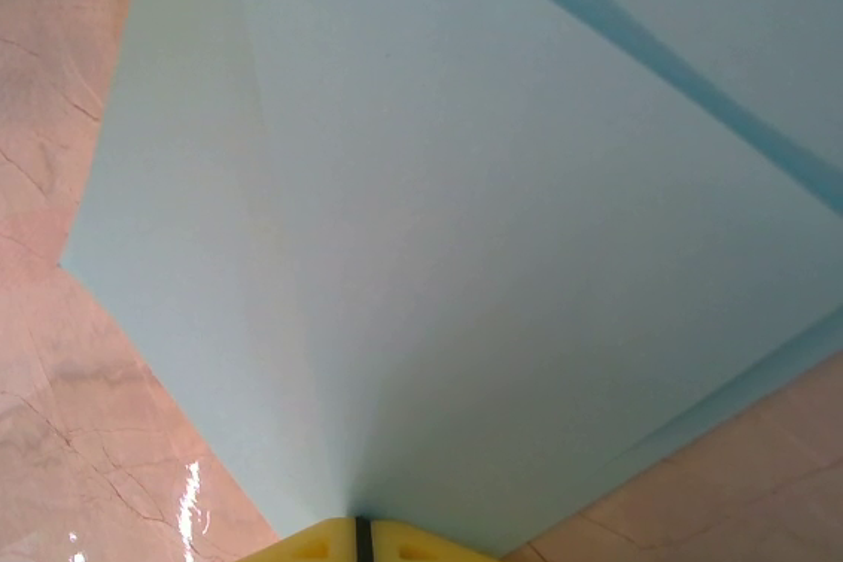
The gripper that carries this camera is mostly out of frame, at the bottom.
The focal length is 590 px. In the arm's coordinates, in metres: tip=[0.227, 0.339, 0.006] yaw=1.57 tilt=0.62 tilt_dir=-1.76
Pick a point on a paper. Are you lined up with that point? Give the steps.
Paper: at (456, 239)
Where the gripper would land if it went straight down: (374, 545)
Offset right in the picture ~ 0.013 m
Offset up in the picture ~ 0.050 m
Picture right, in the arm's axes = (cos(yaw), sin(yaw)) = (cos(1.57), sin(1.57)) = (0.001, 1.000)
Picture up, in the arm's axes = (-sin(yaw), cos(yaw)) = (-1.000, 0.001)
Move = offset right * picture right + offset up * picture up = 0.013 * (0.001, 1.000) + 0.050 * (-1.000, 0.001) = (-0.050, 0.013) m
New position = tip + move = (0.227, 0.339) + (-0.050, 0.013) = (0.177, 0.352) m
Length of the move = sqrt((-0.050)**2 + 0.013**2) = 0.052 m
Lined up (within 0.02 m)? 0.052 >= 0.02, so no
